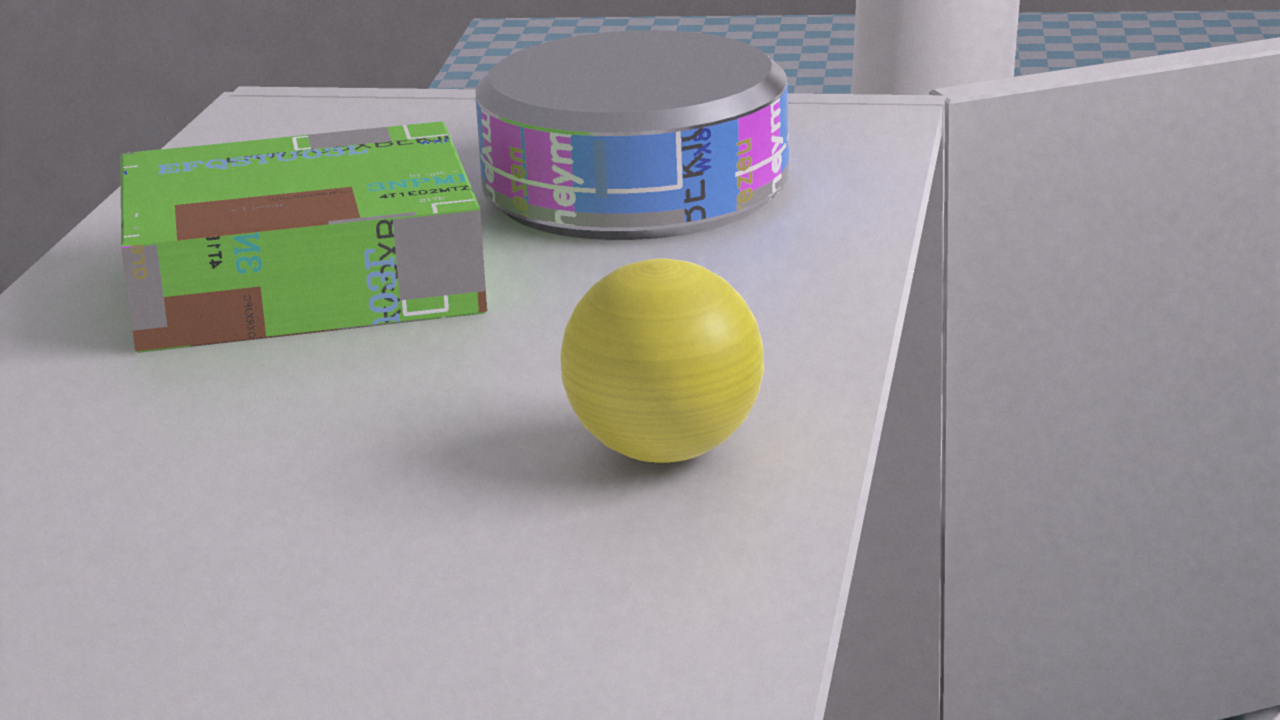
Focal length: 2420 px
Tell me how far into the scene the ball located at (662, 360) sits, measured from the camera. 48.8 cm
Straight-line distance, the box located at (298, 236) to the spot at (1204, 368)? 35.4 cm
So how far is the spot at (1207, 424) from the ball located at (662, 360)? 37.6 cm
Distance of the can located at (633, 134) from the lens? 62.1 cm
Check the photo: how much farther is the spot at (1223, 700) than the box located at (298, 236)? 28.5 cm
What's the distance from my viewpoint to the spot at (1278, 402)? 82.0 cm
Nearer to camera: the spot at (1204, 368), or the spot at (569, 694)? the spot at (569, 694)
